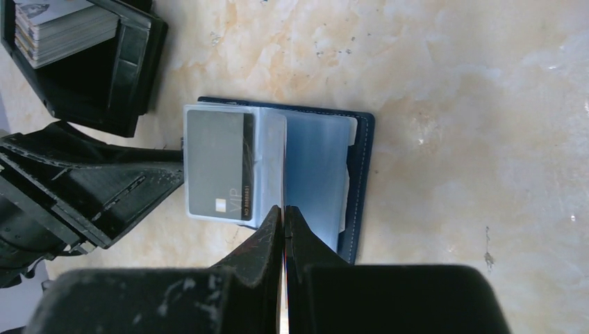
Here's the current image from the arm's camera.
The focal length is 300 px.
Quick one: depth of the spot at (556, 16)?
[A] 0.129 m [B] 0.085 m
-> A
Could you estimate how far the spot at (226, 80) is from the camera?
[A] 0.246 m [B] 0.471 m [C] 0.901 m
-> A
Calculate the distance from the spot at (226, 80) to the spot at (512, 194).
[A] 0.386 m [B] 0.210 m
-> B
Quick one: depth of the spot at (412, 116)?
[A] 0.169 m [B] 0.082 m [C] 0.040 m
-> A
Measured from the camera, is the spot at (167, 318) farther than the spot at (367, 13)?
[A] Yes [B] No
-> B
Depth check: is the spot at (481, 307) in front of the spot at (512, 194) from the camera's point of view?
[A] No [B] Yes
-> B
